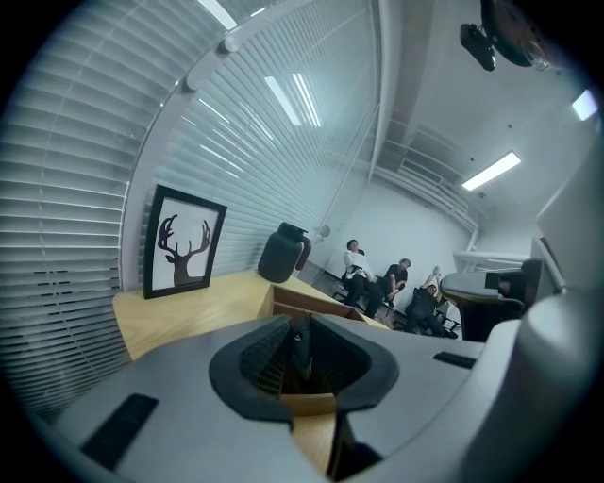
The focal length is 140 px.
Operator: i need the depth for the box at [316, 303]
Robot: Roughly 26.5 cm from the viewpoint.
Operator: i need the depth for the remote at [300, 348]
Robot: Roughly 9.2 cm from the viewpoint.
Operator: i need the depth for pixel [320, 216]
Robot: Roughly 102.8 cm from the viewpoint.
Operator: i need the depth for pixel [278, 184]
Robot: Roughly 48.1 cm from the viewpoint.
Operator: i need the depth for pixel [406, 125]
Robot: Roughly 173.1 cm from the viewpoint.
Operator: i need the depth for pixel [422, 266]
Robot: Roughly 248.1 cm from the viewpoint.
